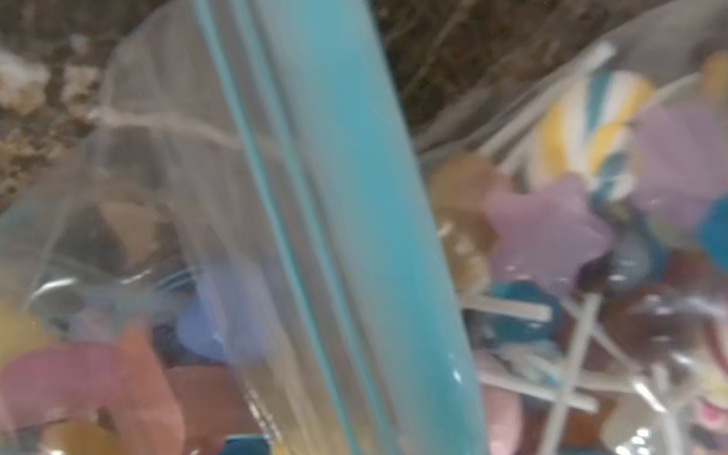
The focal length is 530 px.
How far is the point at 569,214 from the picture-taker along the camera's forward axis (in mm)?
84

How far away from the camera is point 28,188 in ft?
0.39

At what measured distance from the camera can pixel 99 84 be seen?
4.36 inches

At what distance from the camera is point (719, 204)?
0.08m

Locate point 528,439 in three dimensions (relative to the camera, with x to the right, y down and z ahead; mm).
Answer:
(31, 37, 95)

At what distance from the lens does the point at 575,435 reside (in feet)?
0.31

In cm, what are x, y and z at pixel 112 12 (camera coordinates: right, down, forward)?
(-4.8, -3.8, 10.6)

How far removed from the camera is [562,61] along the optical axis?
10.2 centimetres

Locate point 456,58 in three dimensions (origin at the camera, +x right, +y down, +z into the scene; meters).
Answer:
(0.019, -0.031, 0.103)

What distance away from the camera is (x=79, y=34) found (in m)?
0.11

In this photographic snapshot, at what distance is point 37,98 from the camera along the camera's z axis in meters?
0.11

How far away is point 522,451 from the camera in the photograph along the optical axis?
0.315 feet
